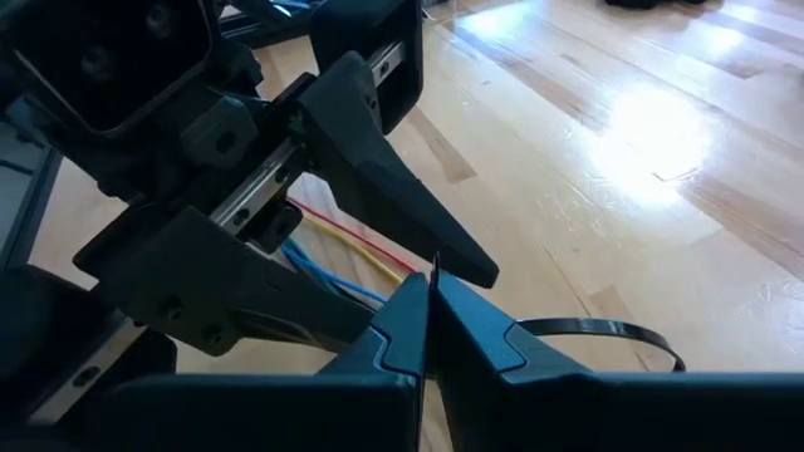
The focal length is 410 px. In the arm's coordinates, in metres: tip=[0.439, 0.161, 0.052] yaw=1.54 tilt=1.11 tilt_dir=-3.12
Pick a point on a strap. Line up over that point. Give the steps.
Strap: at (637, 334)
Going straight down, the gripper lands at: (447, 400)
Offset right in the picture ≈ 0.084 m
Offset up in the picture ≈ 0.025 m
Picture right, in the arm's axes = (cos(yaw), sin(yaw)) = (cos(1.54), sin(1.54)) = (0.031, 1.000)
Picture up, in the arm's axes = (-sin(yaw), cos(yaw)) = (-1.000, 0.031)
Move = offset right · picture right + offset up · picture up = 0.084 · (0.031, 1.000) + 0.025 · (-1.000, 0.031) = (-0.022, 0.085) m
New position = tip + move = (0.439, 0.161) + (-0.022, 0.085) = (0.417, 0.246) m
Length of the move = √((-0.022)² + 0.085²) = 0.088 m
Lined up before moving (within 0.02 m)? 0.088 ≥ 0.02, so no
